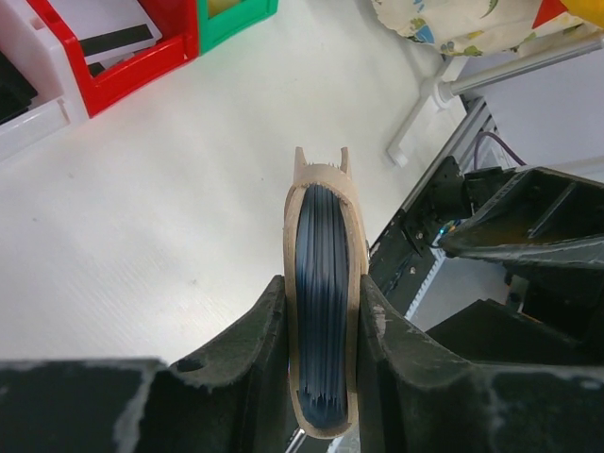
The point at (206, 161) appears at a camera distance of 42 centimeters.
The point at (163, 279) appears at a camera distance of 38 centimeters.
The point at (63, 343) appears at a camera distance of 33 centimeters.
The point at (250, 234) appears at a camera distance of 44 centimeters.
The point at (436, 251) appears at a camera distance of 66 centimeters.
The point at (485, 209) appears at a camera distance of 18 centimeters.
